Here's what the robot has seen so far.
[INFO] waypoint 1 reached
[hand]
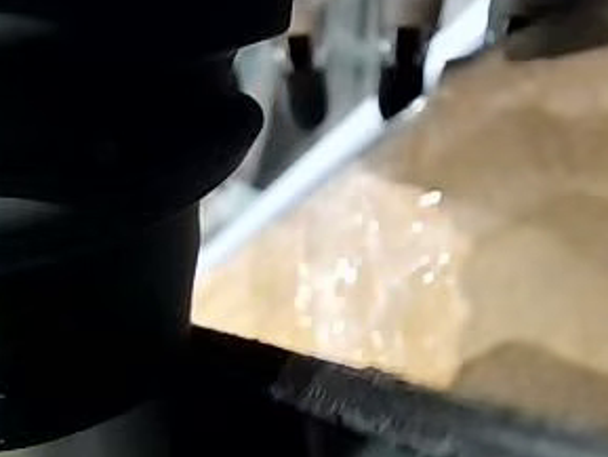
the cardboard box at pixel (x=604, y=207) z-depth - 133 mm
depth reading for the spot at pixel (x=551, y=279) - 132 mm
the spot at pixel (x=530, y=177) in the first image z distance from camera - 114 mm
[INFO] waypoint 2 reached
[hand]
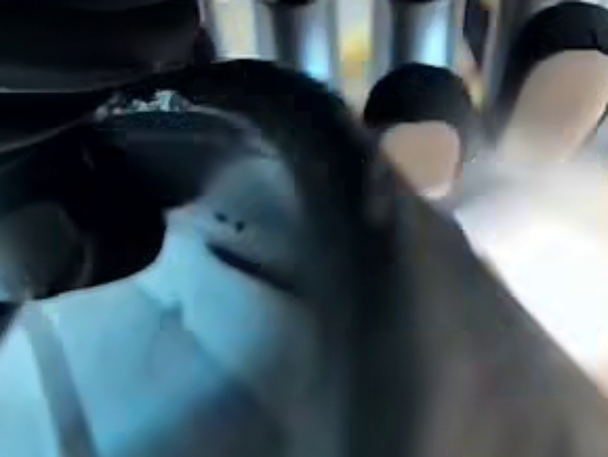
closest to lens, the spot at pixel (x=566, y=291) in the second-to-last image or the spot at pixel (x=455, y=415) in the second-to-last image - the spot at pixel (x=455, y=415) in the second-to-last image
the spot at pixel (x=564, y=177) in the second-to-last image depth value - 115 mm
